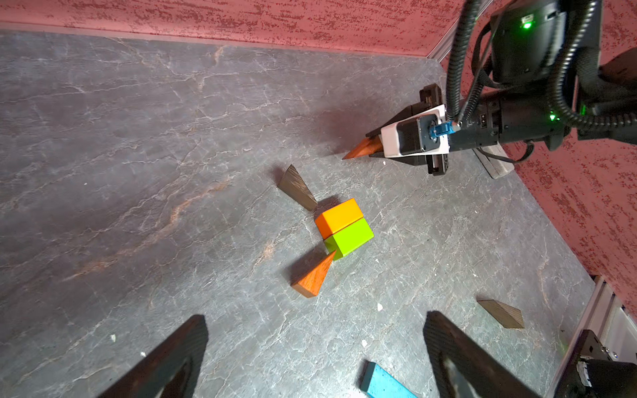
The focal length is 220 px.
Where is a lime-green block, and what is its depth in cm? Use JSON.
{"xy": [348, 239], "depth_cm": 29.7}
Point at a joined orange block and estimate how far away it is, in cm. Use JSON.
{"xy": [343, 214], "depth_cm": 31.0}
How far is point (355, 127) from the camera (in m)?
0.440
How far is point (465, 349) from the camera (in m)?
0.072
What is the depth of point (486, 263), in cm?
42.5
